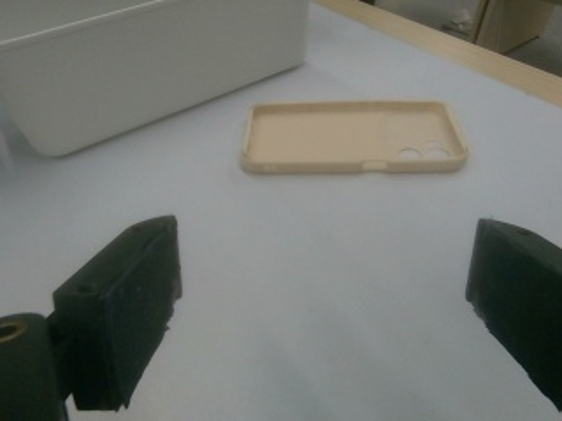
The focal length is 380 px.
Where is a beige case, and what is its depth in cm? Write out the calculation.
Pixel: (389, 135)
Edge pixels: (246, 138), (460, 135)
Span in pixels = √((460 − 246)² + (138 − 135)²) = 214 px
Real span ≈ 16.7 cm
Distance = focal length × real span ÷ span in pixels = 380 × 16.7 ÷ 214 = 29.7 cm
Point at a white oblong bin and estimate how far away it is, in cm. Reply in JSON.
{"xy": [92, 65], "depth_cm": 26.9}
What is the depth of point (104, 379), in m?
0.067
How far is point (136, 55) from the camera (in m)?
0.283
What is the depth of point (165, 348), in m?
0.194
